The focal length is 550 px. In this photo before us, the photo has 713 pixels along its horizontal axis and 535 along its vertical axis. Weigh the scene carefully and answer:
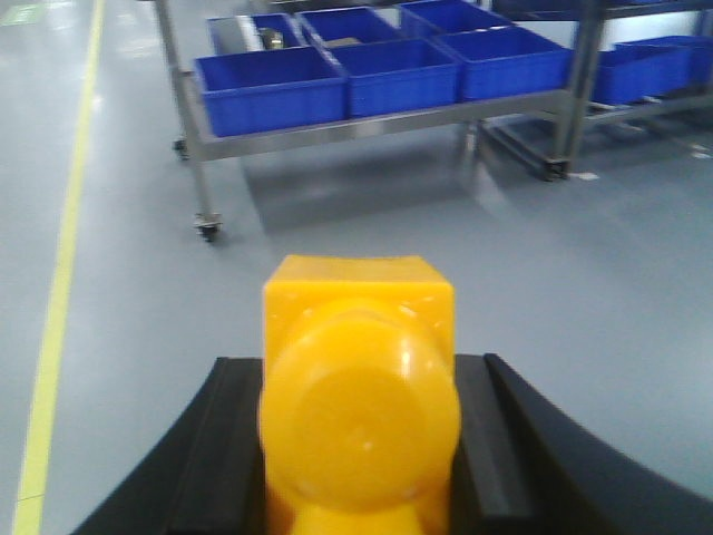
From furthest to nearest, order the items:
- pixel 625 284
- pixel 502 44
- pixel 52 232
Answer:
pixel 502 44, pixel 52 232, pixel 625 284

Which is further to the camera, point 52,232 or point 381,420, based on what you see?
point 52,232

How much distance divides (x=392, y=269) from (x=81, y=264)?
2016 millimetres

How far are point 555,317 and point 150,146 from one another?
2004 mm

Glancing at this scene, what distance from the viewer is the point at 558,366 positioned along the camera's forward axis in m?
1.500

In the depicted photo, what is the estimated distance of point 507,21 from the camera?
7.763 ft

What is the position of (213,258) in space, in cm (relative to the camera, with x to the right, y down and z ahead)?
(-49.3, 2.5, 190.9)

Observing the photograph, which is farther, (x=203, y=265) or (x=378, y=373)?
(x=203, y=265)

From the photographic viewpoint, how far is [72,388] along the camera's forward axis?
1.451 metres

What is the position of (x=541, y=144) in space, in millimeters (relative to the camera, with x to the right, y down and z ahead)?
(881, -505, 2613)

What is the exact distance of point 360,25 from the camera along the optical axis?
2.465 metres

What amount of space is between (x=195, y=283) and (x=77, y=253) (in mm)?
489

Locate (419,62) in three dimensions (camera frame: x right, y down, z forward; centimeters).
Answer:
(25.5, -75.2, 220.3)

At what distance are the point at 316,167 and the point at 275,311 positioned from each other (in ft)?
7.886

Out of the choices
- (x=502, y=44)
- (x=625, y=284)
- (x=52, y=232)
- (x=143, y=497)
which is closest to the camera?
(x=143, y=497)

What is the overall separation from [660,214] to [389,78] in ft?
3.824

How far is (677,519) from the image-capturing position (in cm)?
6.5

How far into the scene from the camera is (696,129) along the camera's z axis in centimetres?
275.3

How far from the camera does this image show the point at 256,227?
206.3 centimetres

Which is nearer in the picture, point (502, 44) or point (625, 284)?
point (625, 284)

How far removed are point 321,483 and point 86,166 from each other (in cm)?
273.3

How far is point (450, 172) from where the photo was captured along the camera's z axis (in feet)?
7.920

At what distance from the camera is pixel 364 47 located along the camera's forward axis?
82.56 inches
